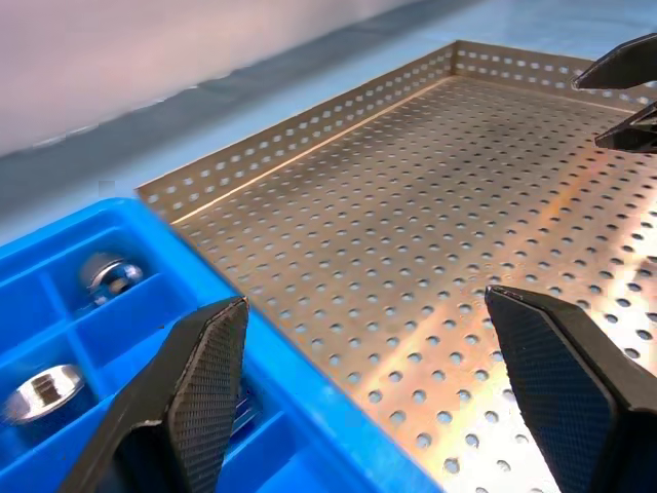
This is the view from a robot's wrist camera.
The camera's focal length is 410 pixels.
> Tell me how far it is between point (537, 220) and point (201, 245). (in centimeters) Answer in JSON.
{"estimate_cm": 23.7}
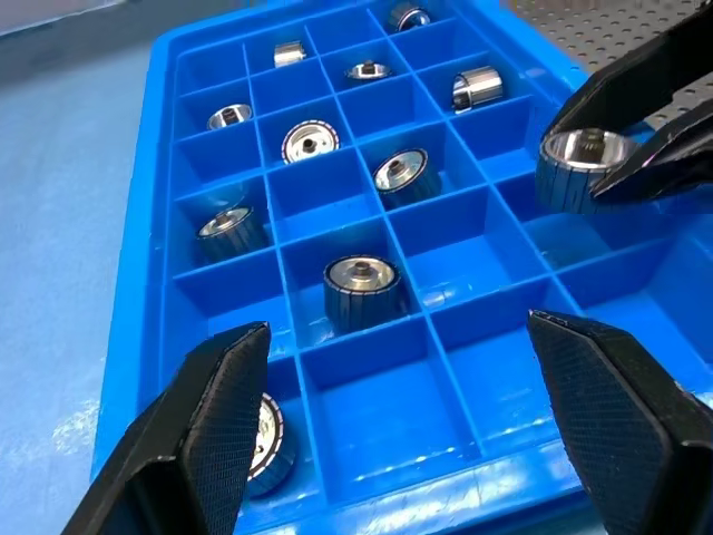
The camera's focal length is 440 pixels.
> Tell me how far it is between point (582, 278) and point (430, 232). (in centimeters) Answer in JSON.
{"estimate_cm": 7.0}
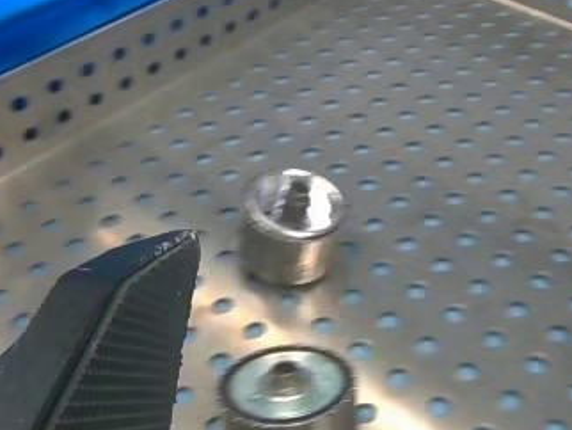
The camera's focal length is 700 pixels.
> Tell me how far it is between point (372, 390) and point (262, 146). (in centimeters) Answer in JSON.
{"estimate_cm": 12.8}
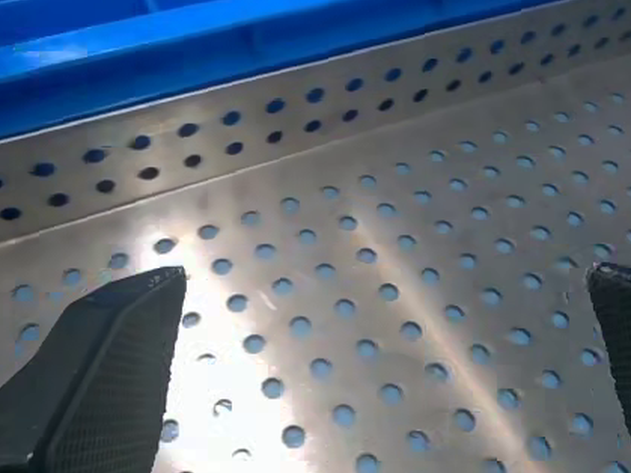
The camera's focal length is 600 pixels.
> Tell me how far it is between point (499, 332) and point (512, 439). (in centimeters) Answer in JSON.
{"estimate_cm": 3.7}
